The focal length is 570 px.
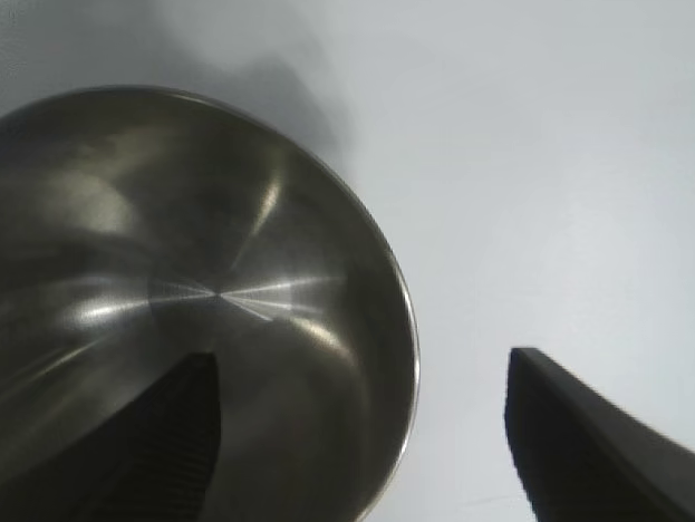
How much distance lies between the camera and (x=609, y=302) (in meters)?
0.292

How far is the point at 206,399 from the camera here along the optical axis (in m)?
0.112

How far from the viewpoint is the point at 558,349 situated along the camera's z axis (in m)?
0.295

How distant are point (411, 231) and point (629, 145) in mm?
115

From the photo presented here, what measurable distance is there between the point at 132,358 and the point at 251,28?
0.165 metres

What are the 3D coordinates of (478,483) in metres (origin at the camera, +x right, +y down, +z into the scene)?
(0.068, 0.117, 0.305)

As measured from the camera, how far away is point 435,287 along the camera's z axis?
11.50 inches

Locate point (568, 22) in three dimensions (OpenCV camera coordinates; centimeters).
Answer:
(10.7, -11.5, 27.5)

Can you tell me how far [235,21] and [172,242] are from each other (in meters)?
0.111

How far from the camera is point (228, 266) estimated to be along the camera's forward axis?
26.4 cm

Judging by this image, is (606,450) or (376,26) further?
(376,26)

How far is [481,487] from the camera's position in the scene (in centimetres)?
30.5

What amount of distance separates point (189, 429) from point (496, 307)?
0.713ft

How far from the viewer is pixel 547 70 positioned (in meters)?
0.278

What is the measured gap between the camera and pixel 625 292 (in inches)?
11.46

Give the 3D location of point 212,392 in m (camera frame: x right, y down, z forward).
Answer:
(-0.027, 0.026, 0.117)

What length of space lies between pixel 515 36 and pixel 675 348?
0.579 ft

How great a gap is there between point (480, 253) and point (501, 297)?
0.99 inches

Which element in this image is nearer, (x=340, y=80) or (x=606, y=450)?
(x=606, y=450)

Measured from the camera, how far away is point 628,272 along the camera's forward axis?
29.0cm

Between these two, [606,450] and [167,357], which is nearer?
[606,450]
